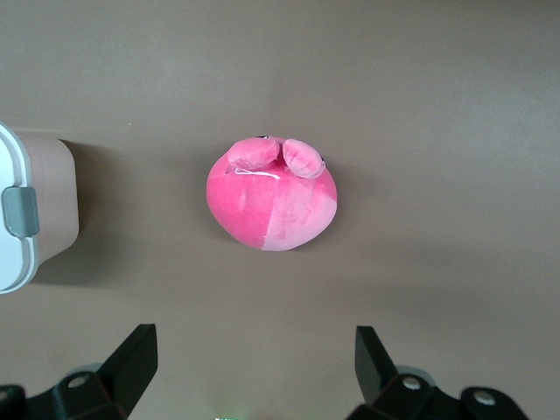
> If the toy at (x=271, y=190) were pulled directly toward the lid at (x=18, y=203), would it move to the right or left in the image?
left
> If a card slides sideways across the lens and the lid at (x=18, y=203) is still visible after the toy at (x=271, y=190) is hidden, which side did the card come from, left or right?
right
